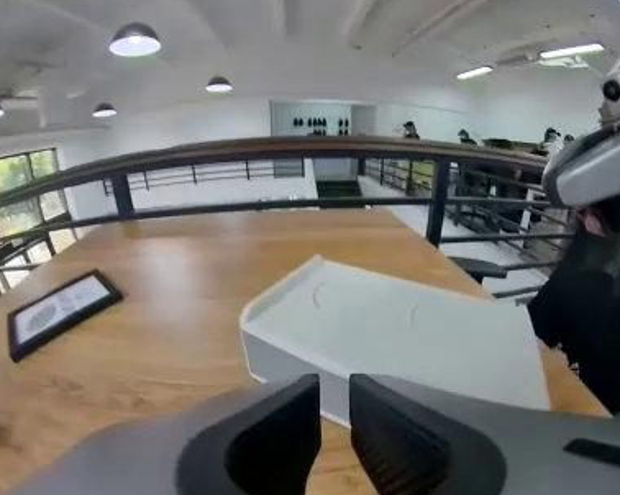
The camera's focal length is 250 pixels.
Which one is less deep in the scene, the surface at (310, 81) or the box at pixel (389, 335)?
The box at pixel (389, 335).
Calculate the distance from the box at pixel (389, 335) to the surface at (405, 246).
~0.38 meters.
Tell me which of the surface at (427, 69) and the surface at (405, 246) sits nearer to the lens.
The surface at (405, 246).
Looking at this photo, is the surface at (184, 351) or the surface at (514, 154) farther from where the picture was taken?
The surface at (514, 154).
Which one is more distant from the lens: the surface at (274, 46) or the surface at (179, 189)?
The surface at (179, 189).
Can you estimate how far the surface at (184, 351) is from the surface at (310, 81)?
~6.25 meters.
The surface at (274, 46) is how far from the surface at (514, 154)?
~5.71 meters.
